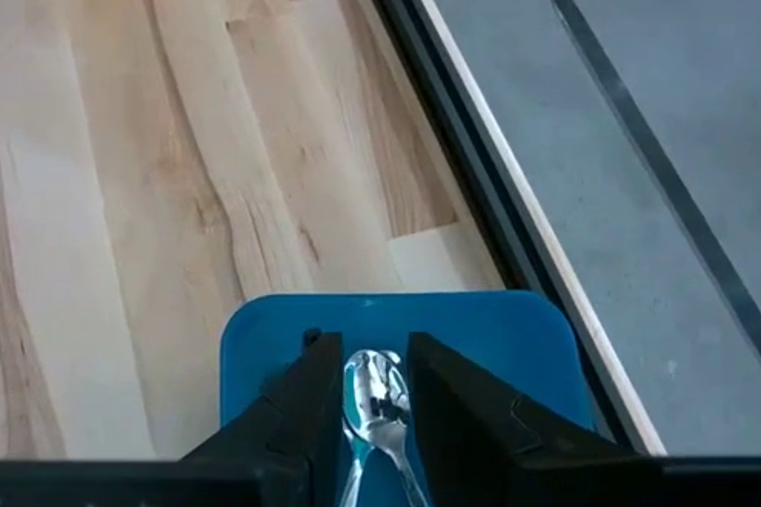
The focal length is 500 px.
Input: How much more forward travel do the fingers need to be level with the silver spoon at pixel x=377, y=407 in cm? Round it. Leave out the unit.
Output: 8
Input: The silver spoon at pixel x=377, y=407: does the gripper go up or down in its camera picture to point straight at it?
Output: down
